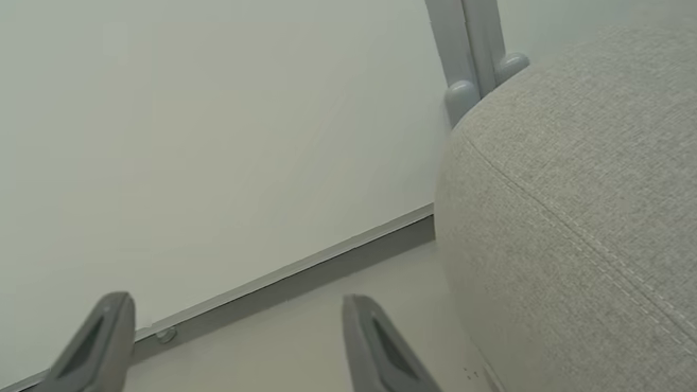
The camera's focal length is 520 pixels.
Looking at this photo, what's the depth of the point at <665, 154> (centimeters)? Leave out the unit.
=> 31.8
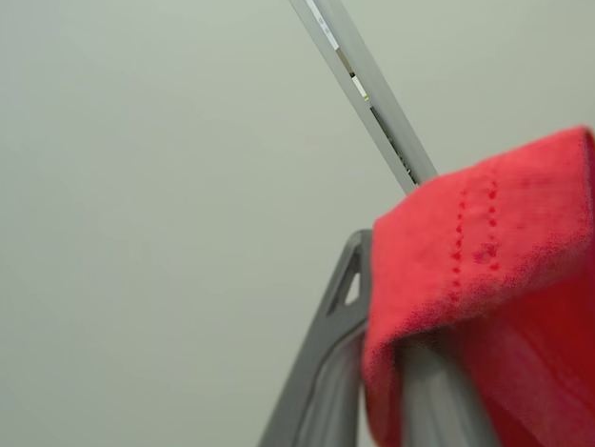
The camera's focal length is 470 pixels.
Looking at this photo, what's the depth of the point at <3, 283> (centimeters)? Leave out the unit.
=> 49.5
